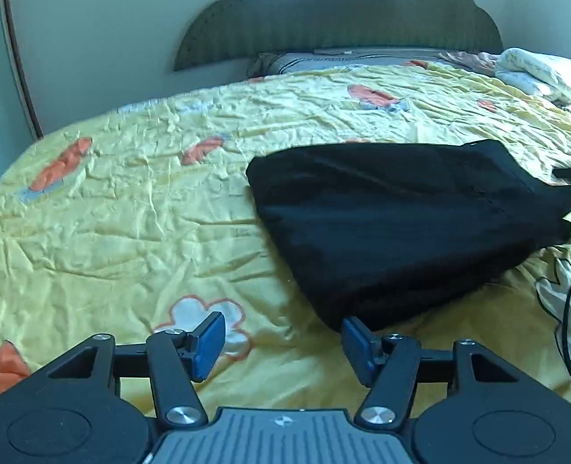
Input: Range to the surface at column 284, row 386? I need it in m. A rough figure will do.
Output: Depth: 0.16 metres.
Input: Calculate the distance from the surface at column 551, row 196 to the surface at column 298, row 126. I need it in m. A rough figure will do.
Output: Around 0.35 metres.
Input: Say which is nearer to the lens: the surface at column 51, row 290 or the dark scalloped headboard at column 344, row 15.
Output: The surface at column 51, row 290 is closest.
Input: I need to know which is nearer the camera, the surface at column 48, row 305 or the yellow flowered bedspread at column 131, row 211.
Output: The surface at column 48, row 305 is nearer the lens.
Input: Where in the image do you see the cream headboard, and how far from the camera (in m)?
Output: This photo doesn't show any cream headboard.
